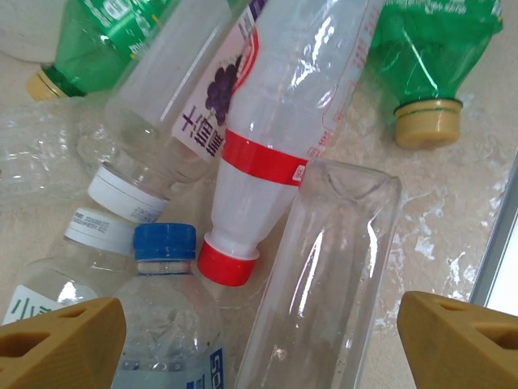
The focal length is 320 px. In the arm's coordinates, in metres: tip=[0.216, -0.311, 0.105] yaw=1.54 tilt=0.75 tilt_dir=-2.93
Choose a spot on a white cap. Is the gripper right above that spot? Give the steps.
White cap: pixel (121, 198)
Spot straight below the gripper: (286, 297)
Gap right in the picture ≈ -0.077 m
Gap up in the picture ≈ 0.047 m
Picture right, in the arm's axes = (cos(yaw), sin(yaw)) = (cos(1.54), sin(1.54)) = (0.031, 1.000)
Picture up, in the arm's axes = (-sin(yaw), cos(yaw)) = (-1.000, 0.031)
Move = gap right * picture right + gap up * picture up = -0.077 * (0.031, 1.000) + 0.047 * (-1.000, 0.031) = (-0.049, -0.076) m
Goal = tip + move = (0.216, -0.311) + (-0.049, -0.076) = (0.167, -0.387) m
Length of the move = sqrt((-0.049)^2 + (-0.076)^2) = 0.090 m
Lined up (within 0.02 m)? 0.090 >= 0.02, so no
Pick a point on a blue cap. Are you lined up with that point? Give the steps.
Blue cap: pixel (167, 241)
Spot straight below the gripper: (286, 297)
Gap right in the picture ≈ -0.057 m
Gap up in the picture ≈ 0.026 m
Picture right, in the arm's axes = (cos(yaw), sin(yaw)) = (cos(1.54), sin(1.54)) = (0.031, 1.000)
Picture up, in the arm's axes = (-sin(yaw), cos(yaw)) = (-1.000, 0.031)
Move = gap right * picture right + gap up * picture up = -0.057 * (0.031, 1.000) + 0.026 * (-1.000, 0.031) = (-0.028, -0.056) m
Goal = tip + move = (0.216, -0.311) + (-0.028, -0.056) = (0.188, -0.367) m
Length of the move = sqrt((-0.028)^2 + (-0.056)^2) = 0.063 m
Lined up (within 0.02 m)? 0.063 >= 0.02, so no
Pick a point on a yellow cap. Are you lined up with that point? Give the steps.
Yellow cap: pixel (429, 123)
Spot straight below the gripper: (286, 297)
Gap right in the picture ≈ 0.074 m
Gap up in the picture ≈ 0.082 m
Picture right, in the arm's axes = (cos(yaw), sin(yaw)) = (cos(1.54), sin(1.54)) = (0.031, 1.000)
Picture up, in the arm's axes = (-sin(yaw), cos(yaw)) = (-1.000, 0.031)
Move = gap right * picture right + gap up * picture up = 0.074 * (0.031, 1.000) + 0.082 * (-1.000, 0.031) = (-0.080, 0.077) m
Goal = tip + move = (0.216, -0.311) + (-0.080, 0.077) = (0.136, -0.234) m
Length of the move = sqrt((-0.080)^2 + 0.077^2) = 0.111 m
Lined up (within 0.02 m)? 0.111 >= 0.02, so no
